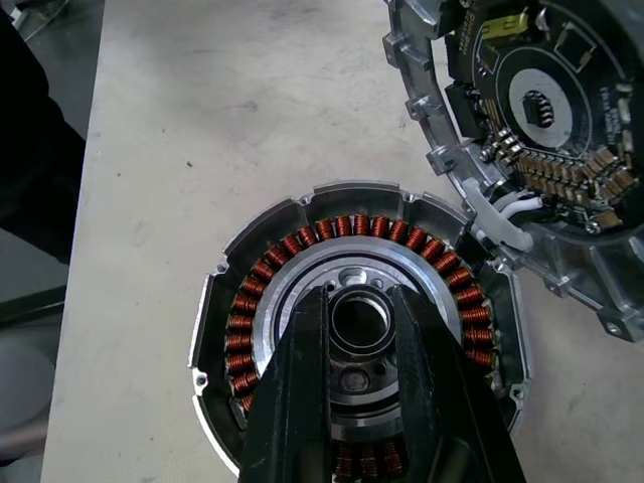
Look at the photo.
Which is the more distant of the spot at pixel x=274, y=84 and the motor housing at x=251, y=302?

the spot at pixel x=274, y=84

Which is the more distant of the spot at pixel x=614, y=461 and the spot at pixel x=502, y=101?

the spot at pixel x=614, y=461

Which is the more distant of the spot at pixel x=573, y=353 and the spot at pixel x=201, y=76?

the spot at pixel x=201, y=76

